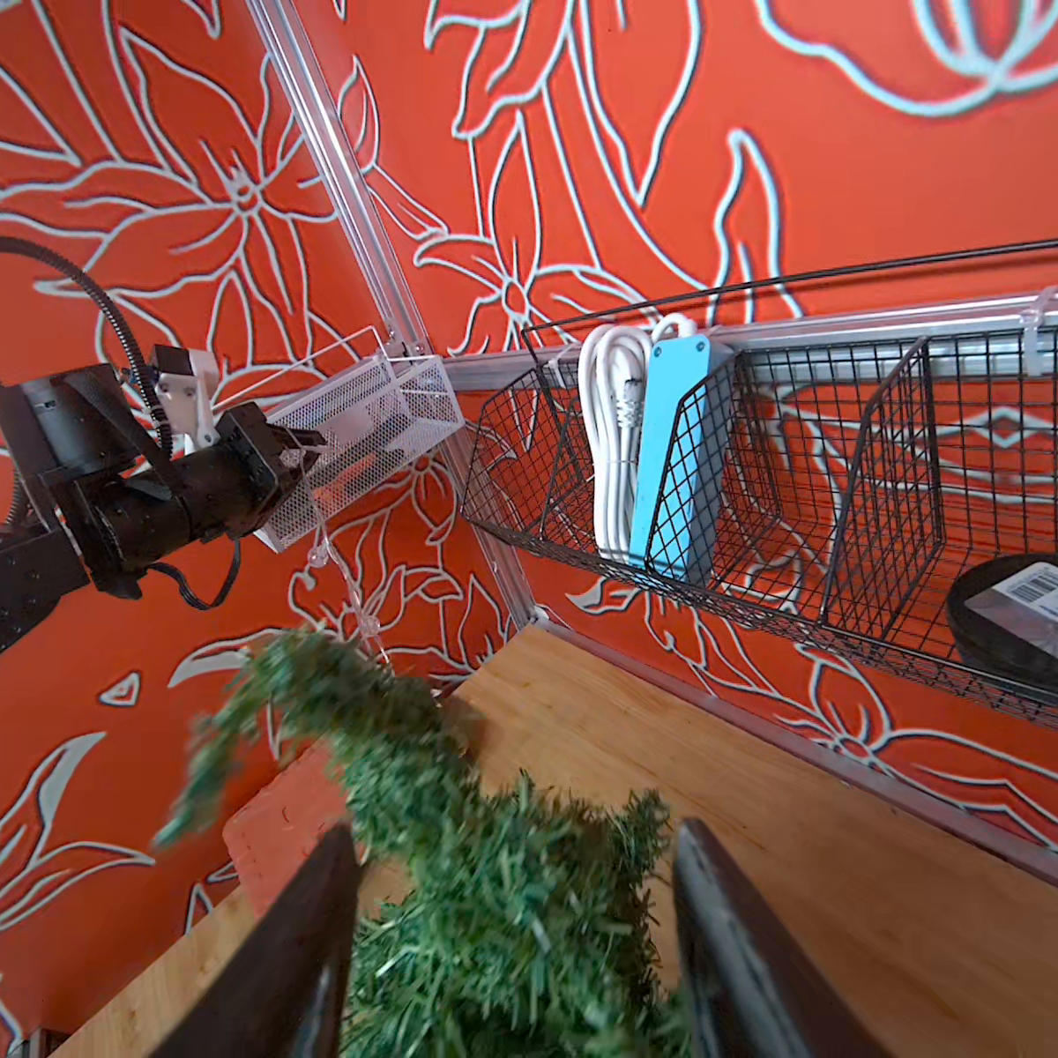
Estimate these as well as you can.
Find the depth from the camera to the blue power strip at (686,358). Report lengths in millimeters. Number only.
400
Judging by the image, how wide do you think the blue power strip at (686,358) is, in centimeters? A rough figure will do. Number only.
6
